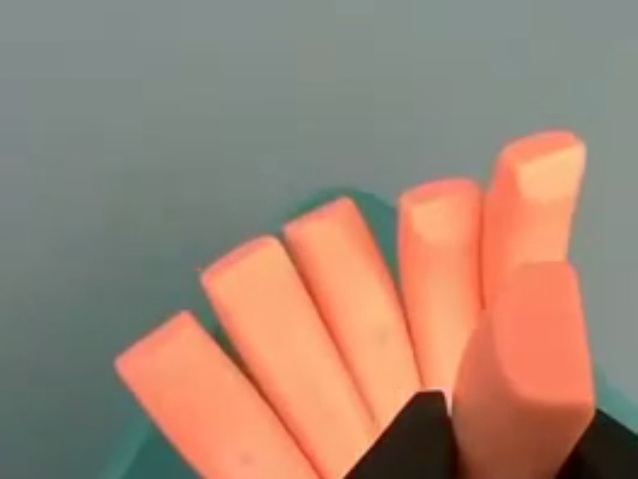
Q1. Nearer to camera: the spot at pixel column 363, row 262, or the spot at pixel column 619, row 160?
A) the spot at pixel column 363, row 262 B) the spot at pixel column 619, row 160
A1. A)

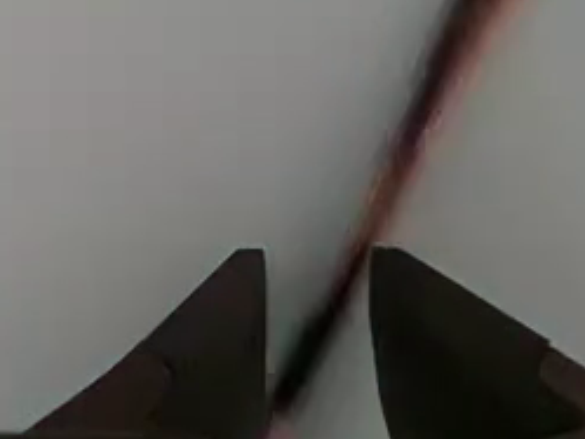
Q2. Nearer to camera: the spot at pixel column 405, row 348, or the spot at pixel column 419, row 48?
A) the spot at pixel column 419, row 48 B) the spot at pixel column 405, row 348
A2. B)

